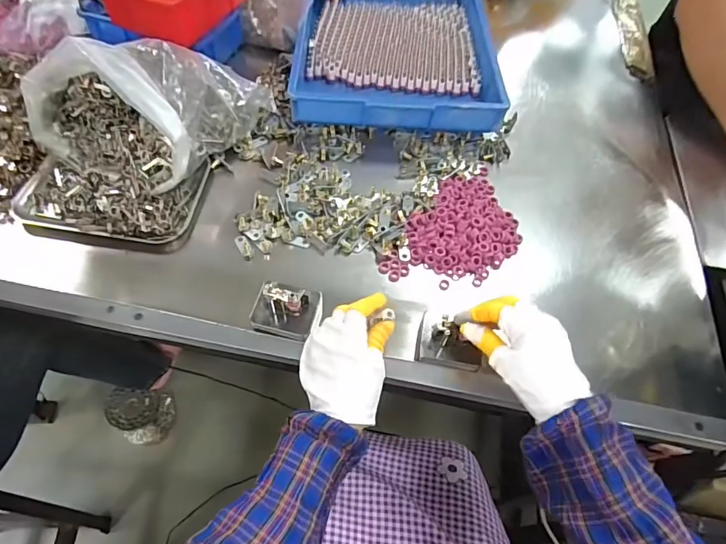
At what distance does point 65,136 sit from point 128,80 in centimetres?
16.6

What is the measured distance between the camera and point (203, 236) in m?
0.620

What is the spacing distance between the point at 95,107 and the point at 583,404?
67.0cm

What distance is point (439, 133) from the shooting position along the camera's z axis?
65.8cm

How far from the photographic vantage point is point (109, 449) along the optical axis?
110.2 cm

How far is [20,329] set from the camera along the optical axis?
2.101ft

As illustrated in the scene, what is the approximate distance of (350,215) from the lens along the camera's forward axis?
1.825ft

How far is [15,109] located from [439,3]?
66.7 centimetres

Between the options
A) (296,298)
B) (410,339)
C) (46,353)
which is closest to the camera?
(296,298)

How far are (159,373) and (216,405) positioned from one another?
21.5cm

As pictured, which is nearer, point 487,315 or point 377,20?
point 487,315

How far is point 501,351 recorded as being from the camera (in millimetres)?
395

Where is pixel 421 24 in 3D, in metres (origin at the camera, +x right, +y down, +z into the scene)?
(0.096, -0.401, 0.790)

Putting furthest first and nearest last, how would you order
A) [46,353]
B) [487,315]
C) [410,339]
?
[46,353] > [410,339] > [487,315]

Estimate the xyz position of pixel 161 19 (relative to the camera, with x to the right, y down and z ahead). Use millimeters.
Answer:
(-254, -315, 605)

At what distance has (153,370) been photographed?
0.987m

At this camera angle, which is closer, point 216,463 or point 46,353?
point 46,353

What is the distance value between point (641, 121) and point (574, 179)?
0.193 meters

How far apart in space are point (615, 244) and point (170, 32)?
62.4 centimetres

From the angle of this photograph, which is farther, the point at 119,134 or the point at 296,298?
the point at 119,134

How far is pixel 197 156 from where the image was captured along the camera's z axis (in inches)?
23.65

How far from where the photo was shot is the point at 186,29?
621 millimetres

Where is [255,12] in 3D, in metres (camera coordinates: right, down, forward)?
(-0.172, -0.410, 0.769)
